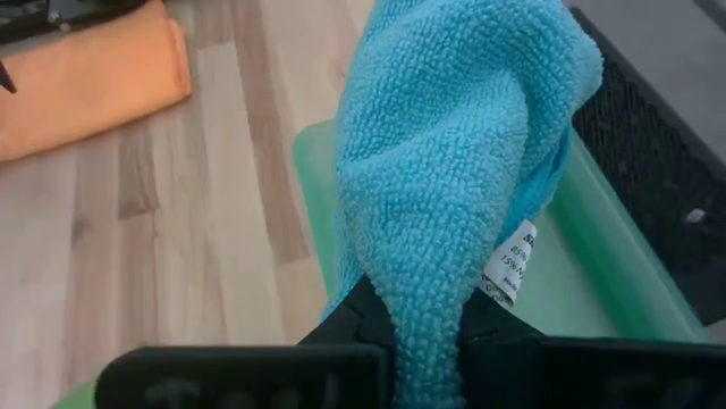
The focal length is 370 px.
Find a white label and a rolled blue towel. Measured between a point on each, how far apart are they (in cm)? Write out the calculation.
White label: pixel (509, 264), depth: about 10.4 cm
Rolled blue towel: pixel (454, 148), depth: about 9.0 cm
Gap in the image plane: about 3.6 cm
Depth gap = 10.4 - 9.0 = 1.4 cm
Total distance = sqrt(gap in the image plane^2 + depth gap^2) = sqrt(3.6^2 + 1.4^2) = 3.9 cm
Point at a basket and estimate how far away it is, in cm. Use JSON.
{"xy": [601, 273], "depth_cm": 22.9}
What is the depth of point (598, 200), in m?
0.23
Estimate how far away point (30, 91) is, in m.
0.38
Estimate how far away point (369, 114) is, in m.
0.10
